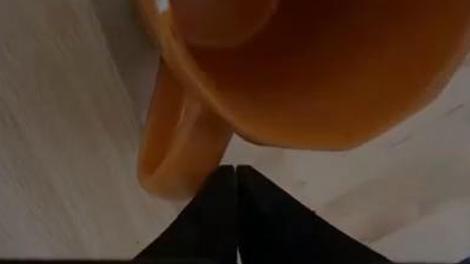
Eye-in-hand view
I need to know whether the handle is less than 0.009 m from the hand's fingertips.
no
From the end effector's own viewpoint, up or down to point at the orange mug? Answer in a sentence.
In this camera frame, the fingers aim at the orange mug once they move up.
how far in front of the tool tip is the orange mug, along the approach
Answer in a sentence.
Along the gripper's pointing direction, the orange mug lies ahead of the fingertips by 0.055 m.
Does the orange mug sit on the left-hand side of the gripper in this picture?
no
